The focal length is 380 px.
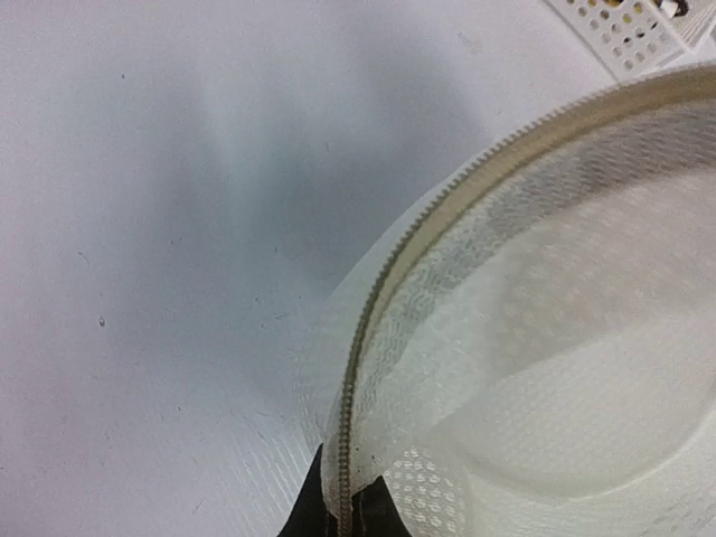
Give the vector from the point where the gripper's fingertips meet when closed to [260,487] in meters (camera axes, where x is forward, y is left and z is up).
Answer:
(0.089, 0.048, -0.071)

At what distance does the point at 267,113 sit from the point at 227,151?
33 mm

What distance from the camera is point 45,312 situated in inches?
7.00

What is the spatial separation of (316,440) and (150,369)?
0.097 meters

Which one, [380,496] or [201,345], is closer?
[380,496]

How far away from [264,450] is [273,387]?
36 millimetres

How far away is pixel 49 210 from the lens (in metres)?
0.185

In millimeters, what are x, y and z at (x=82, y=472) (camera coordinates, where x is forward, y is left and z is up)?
(168, 162, -127)

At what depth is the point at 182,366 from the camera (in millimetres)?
186

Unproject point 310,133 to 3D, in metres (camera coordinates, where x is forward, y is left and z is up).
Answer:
(0.210, 0.022, 0.074)

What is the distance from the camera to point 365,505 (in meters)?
0.064

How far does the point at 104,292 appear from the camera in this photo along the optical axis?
18.5 centimetres

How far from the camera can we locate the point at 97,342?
0.593 feet

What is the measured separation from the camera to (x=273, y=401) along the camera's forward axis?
189mm

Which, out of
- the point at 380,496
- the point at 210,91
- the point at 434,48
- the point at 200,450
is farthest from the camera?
the point at 434,48

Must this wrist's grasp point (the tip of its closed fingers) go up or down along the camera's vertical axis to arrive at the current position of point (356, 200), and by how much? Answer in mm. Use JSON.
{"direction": "up", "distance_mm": 86}

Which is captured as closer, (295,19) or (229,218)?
(229,218)

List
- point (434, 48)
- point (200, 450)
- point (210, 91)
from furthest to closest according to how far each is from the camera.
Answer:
point (434, 48)
point (210, 91)
point (200, 450)

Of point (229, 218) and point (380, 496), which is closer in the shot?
point (380, 496)

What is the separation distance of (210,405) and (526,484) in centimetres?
15.6

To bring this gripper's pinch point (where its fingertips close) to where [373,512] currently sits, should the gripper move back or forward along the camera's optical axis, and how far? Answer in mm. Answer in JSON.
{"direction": "back", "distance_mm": 32}

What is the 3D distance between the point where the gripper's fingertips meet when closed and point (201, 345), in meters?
0.122

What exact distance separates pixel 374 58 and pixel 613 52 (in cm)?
20.9

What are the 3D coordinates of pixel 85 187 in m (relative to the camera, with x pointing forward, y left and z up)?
(0.190, 0.159, 0.045)

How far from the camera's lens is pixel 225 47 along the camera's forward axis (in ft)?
0.692

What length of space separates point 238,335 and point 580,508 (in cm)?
17.8

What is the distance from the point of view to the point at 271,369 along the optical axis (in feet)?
0.627
